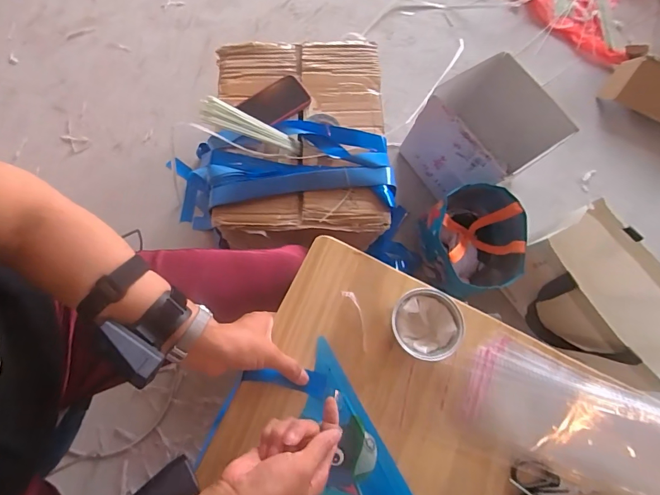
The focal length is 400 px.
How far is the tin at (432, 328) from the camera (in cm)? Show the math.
Edges: (428, 287), (428, 361)
Physical size ≈ 9.0 cm
Size in pixels = 361 - 287 = 74 px
Depth = focal length · physical size / size in pixels = 400 · 9.0 / 74 = 48.6 cm
